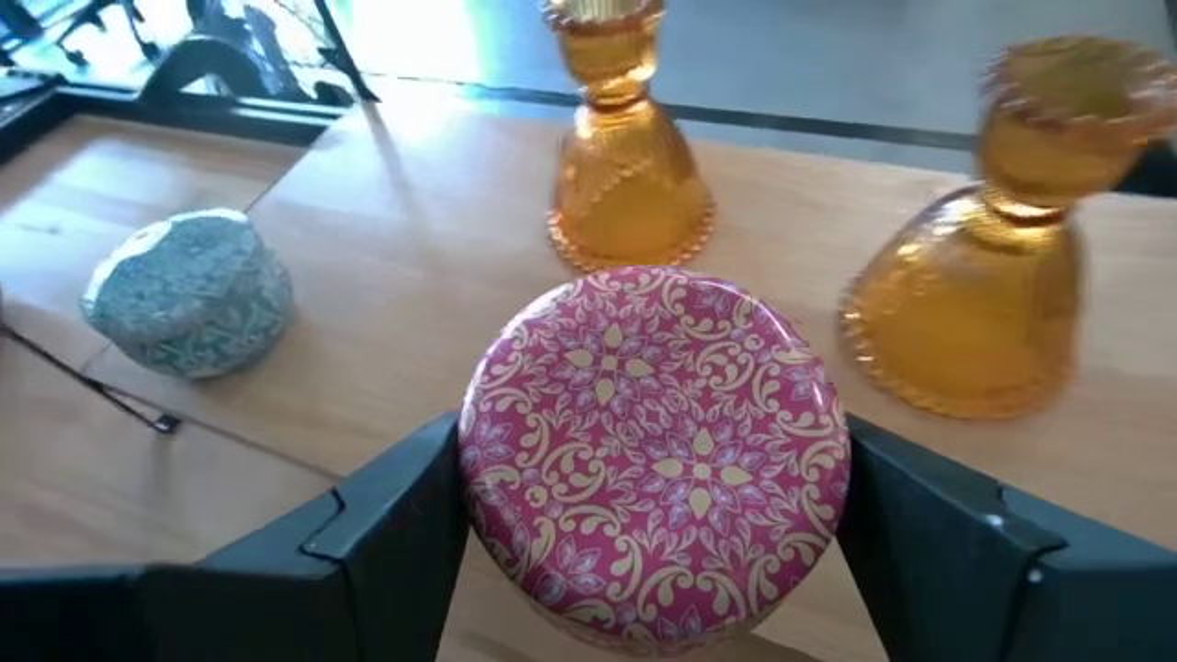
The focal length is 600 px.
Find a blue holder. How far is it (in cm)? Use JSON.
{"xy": [190, 291], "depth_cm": 19.8}
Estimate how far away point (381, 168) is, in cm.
29.0
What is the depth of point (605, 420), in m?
0.089
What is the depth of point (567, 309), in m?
0.099
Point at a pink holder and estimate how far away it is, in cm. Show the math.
Pixel: (655, 451)
Edges: (524, 310), (782, 600)
Span in pixels = sqrt((782 - 524)^2 + (600 - 310)^2) = 388 px
Real span ≈ 5.8 cm
Depth = focal length * real span / span in pixels = 600 * 5.8 / 388 = 9.0 cm
